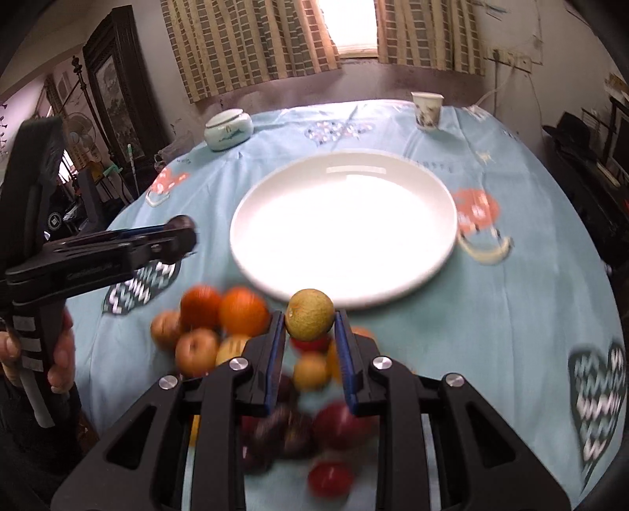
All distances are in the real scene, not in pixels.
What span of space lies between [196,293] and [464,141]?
52.2 centimetres

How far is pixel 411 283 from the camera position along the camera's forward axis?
0.176 meters

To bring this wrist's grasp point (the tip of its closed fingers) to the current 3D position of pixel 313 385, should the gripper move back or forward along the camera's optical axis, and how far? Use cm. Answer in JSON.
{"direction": "forward", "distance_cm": 2.6}

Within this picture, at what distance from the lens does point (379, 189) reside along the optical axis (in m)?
0.304

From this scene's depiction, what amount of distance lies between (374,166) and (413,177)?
0.062 meters

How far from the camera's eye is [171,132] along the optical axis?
4.512ft

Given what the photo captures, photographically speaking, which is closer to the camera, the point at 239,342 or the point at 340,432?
the point at 340,432

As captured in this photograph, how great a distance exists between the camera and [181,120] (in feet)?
4.213

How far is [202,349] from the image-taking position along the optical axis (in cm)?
17.8

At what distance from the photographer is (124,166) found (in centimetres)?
137.3

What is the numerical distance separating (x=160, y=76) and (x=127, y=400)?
1795 mm

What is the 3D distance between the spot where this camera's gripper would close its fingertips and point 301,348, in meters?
0.058

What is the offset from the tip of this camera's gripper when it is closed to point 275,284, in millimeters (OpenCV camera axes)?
(-32, -13, 76)

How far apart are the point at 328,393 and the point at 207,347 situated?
4.12 inches

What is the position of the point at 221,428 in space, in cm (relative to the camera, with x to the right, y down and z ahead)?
(-2.2, 4.2, 4.6)

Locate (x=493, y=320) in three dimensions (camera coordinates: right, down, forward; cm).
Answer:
(16.3, 5.6, 16.5)

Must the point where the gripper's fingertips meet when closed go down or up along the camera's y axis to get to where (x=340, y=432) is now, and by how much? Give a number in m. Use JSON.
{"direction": "down", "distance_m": 0.070}

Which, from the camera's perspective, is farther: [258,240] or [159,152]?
[159,152]

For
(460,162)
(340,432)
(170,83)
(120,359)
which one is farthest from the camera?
(170,83)

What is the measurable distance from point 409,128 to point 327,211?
33.5cm

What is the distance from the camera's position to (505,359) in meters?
0.138

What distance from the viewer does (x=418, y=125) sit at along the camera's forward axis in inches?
17.41

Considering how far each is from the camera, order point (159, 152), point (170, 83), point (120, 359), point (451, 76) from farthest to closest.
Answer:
point (170, 83) → point (159, 152) → point (451, 76) → point (120, 359)

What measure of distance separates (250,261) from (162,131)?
1742 millimetres

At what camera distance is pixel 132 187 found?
1448 mm

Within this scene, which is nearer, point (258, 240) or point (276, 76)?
point (258, 240)

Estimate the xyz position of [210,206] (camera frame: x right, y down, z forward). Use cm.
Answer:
(-16.9, -8.6, 37.6)
